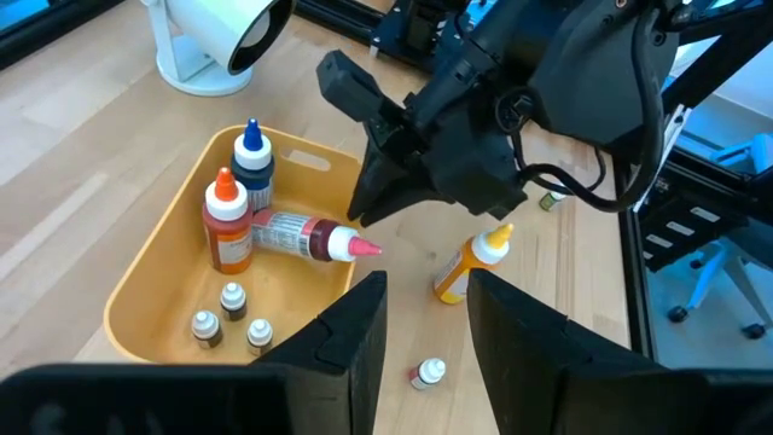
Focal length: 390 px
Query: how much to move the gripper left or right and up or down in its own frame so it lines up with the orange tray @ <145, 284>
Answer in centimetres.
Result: left 17.2; down 7.2
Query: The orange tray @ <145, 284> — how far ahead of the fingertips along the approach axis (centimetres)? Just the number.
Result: 13.0
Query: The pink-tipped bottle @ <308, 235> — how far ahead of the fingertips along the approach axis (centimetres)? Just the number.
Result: 19.7
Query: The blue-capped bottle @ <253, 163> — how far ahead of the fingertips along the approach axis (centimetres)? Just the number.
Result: 19.5
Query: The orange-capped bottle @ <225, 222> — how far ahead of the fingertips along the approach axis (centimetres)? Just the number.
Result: 16.3
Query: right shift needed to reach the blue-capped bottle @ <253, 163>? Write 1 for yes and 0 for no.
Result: 0
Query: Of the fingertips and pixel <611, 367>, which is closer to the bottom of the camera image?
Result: pixel <611, 367>
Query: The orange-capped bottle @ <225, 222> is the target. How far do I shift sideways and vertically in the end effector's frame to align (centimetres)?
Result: left 12.8; down 4.0
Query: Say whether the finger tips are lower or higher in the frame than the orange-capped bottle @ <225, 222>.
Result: lower
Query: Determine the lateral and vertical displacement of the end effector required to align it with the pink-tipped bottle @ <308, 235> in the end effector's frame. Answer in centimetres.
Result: left 7.7; down 6.3
